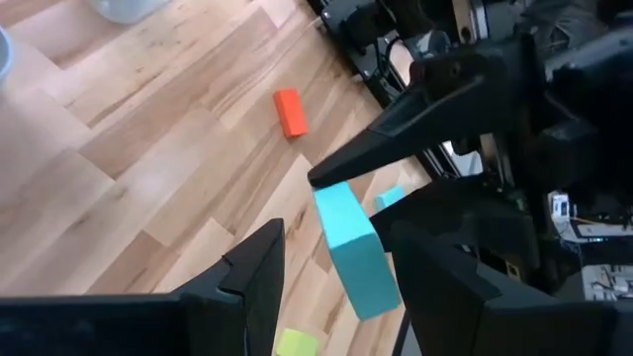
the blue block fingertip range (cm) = 1.4
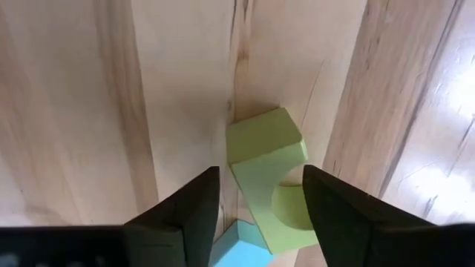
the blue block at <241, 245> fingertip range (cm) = 5.6
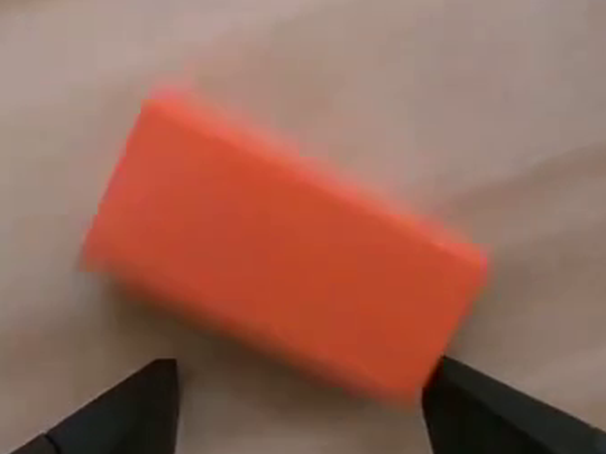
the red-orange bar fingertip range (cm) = 2.9
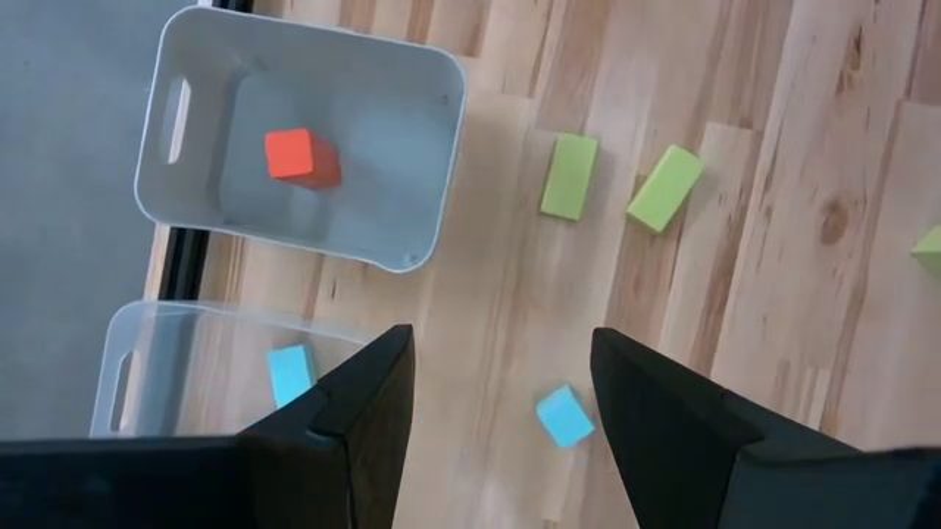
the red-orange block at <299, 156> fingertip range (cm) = 24.9
